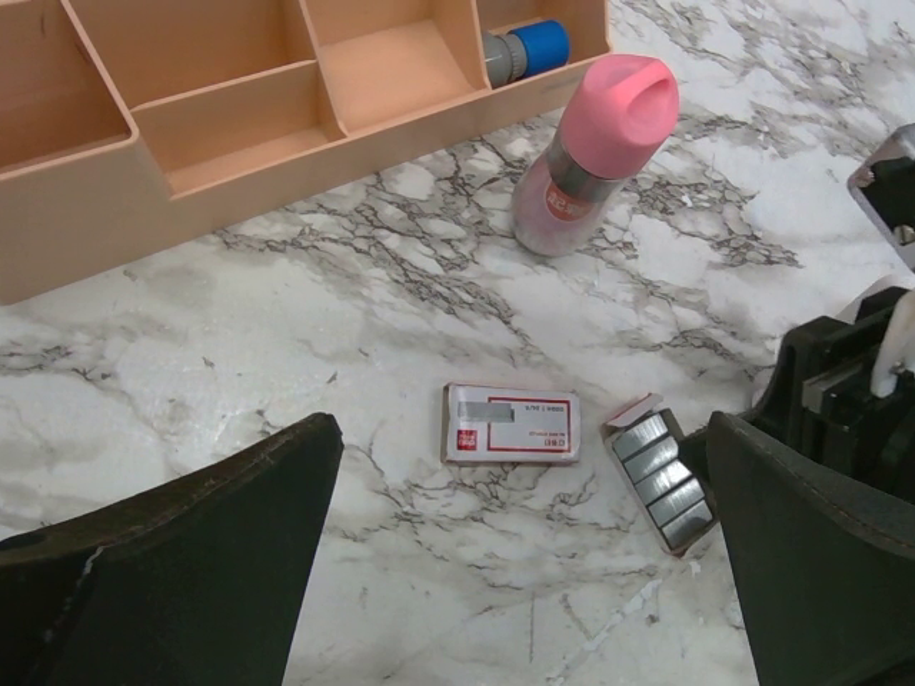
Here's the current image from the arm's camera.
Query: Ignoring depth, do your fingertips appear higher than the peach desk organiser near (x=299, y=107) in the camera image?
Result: No.
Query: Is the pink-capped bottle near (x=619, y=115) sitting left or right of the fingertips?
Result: Right, no doubt.
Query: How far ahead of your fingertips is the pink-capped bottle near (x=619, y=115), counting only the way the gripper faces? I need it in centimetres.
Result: Around 13.7 cm forward.
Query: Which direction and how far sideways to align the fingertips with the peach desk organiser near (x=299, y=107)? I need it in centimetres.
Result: Roughly 11.2 cm left for the peach desk organiser near (x=299, y=107).
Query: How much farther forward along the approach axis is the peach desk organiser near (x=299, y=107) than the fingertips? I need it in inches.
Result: 7.8 in ahead.
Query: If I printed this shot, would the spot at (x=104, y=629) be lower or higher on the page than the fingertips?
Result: The spot at (x=104, y=629) is lower in the shot.
